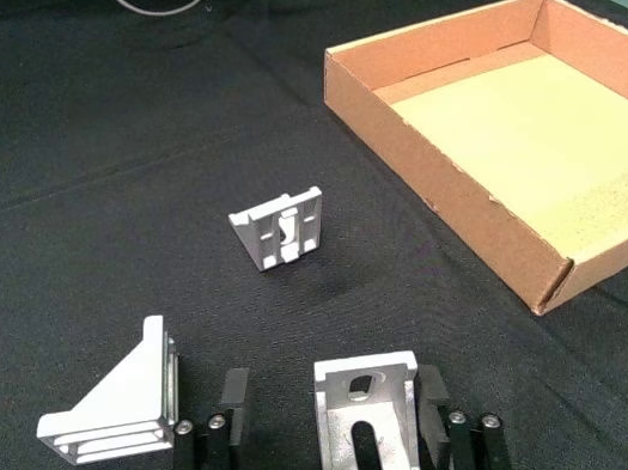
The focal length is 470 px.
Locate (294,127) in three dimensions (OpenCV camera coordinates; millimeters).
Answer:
(-13, -72, 314)

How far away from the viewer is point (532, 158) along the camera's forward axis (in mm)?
300

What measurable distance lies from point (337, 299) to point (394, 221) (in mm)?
60

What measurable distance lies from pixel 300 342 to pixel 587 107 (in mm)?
274

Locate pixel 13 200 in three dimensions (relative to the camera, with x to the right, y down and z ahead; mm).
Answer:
(-175, -20, 266)

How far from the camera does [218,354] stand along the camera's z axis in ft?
0.687

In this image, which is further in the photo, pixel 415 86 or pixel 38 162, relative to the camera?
pixel 415 86

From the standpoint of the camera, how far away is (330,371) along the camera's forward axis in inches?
6.53

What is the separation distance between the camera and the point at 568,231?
10.26 inches

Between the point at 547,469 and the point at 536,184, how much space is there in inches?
6.40

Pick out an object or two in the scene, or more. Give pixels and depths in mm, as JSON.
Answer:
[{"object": "angle iron", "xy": [365, 426], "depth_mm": 186}]

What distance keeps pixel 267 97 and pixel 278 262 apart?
0.152 metres

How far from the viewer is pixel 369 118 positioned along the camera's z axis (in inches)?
11.50

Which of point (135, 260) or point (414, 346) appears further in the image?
point (135, 260)

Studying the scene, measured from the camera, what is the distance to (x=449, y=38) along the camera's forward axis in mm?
340

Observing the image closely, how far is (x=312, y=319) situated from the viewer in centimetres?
22.1

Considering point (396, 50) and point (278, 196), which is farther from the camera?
point (396, 50)

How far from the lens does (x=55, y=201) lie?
26.6cm
